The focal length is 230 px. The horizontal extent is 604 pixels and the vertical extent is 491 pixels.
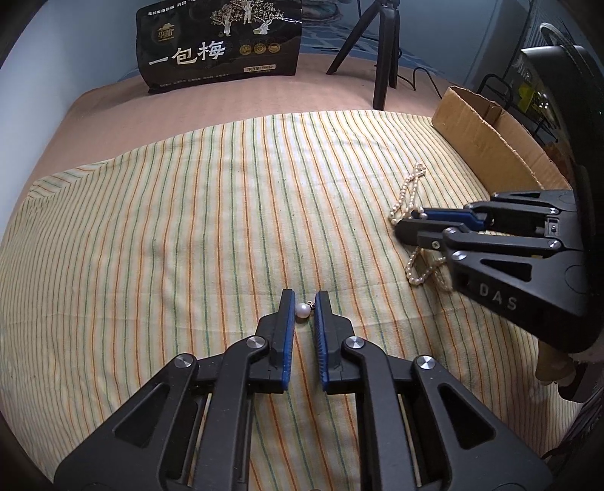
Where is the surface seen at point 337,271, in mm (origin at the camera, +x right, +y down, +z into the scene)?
(20, 19, 134)

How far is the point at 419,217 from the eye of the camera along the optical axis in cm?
15.1

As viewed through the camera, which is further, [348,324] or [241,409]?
[348,324]

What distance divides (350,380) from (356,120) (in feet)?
0.77

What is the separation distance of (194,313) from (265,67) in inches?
12.85

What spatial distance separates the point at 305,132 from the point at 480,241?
171 millimetres

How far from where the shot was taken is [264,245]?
0.453ft

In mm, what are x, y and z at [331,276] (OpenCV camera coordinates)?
(16, 22, 132)

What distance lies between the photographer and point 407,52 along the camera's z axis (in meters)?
0.66

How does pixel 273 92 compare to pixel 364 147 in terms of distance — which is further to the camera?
pixel 273 92

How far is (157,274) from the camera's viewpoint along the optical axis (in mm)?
120

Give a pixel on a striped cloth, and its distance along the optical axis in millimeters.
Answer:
(170, 234), 134 millimeters

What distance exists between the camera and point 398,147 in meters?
0.20

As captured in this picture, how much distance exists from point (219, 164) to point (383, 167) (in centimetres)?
13.6

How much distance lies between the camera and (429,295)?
0.427ft

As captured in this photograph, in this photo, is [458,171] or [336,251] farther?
[458,171]

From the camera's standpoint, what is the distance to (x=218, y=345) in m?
0.11

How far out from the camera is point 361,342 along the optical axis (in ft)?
0.26
